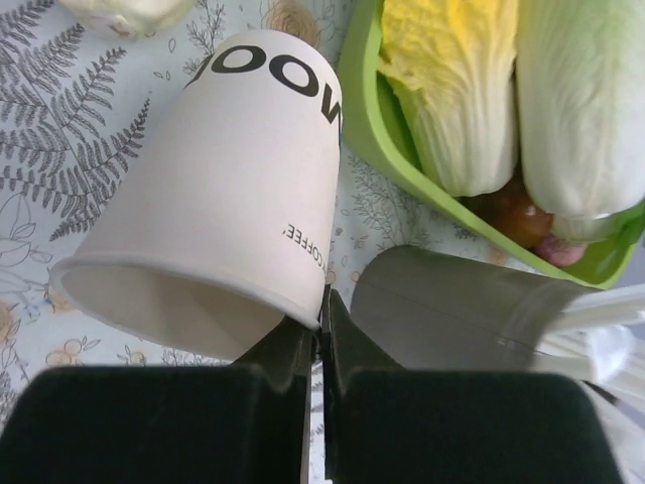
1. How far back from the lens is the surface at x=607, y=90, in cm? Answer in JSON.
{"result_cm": 21.3}
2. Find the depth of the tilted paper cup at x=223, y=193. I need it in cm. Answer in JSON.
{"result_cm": 10.1}
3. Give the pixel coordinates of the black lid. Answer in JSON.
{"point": null}
